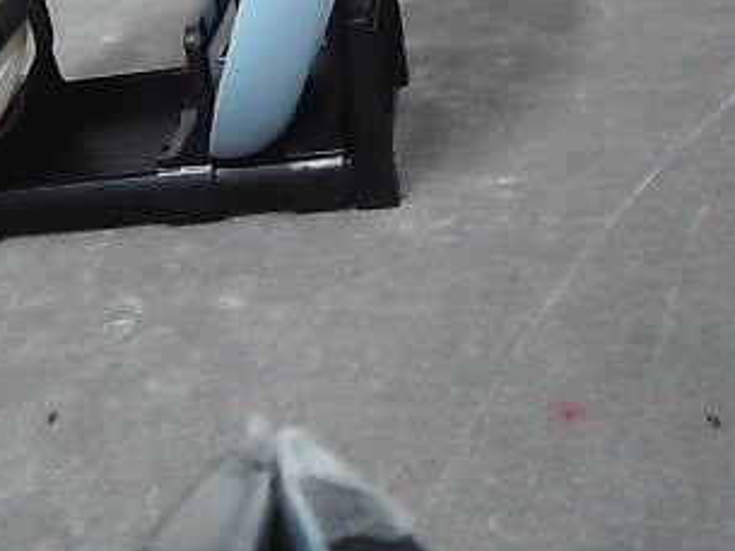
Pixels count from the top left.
1. Say the depth of the spot at (704, 516). In millimetres, please. No need to be exact. Number only.
275
2. What is the direct line distance between the spot at (514, 415) and the spot at (307, 429) (millimetres)? No need to be exact. Number only.
60
3. How much is the distance from the spot at (531, 123) to the spot at (25, 191) (millimetres)? No need to be exact. Number only.
207
4. Between the spot at (174, 321) and the spot at (553, 415), how far is it (millimetres)? No need to be exact. Number only.
137
5. Tell me how far into the scene the spot at (174, 321) sits, measured from the camera. In millimetres, please. No need to be exact. Number only.
375
6. Need to know the nearer one: the spot at (553, 415) or the spot at (531, 123).
spot at (553, 415)
7. I'd like to know which is nearer the camera: the spot at (307, 429) or the spot at (25, 191).
spot at (307, 429)
8. Distance of the spot at (514, 415) from the lens (millimetres)? No need to be exact. Number only.
314
